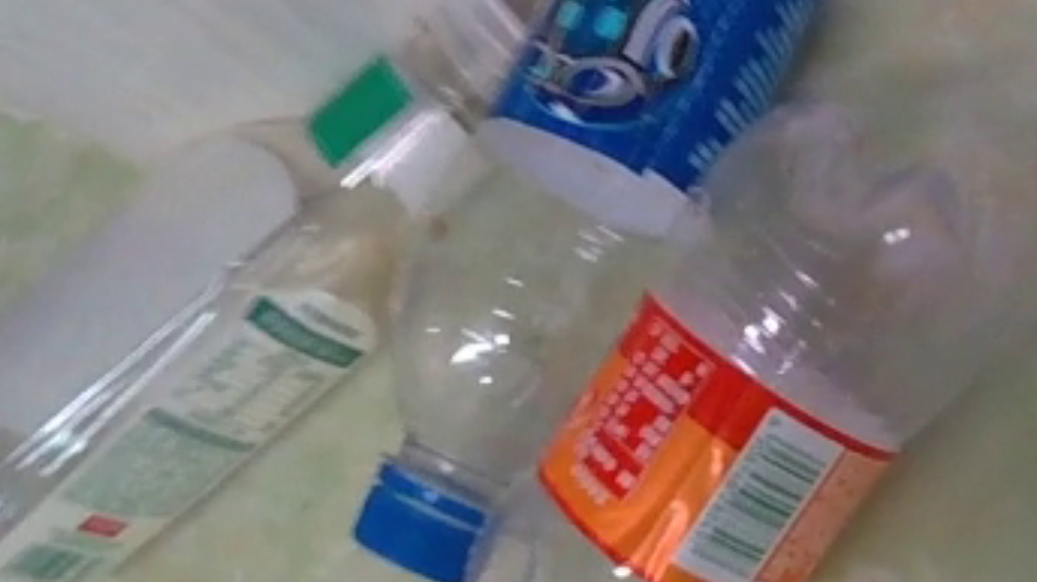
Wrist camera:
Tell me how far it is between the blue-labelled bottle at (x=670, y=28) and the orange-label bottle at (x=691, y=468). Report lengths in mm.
100 millimeters

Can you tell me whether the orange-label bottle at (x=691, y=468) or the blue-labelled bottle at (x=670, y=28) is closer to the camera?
The orange-label bottle

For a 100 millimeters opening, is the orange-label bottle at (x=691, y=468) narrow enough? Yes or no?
Yes

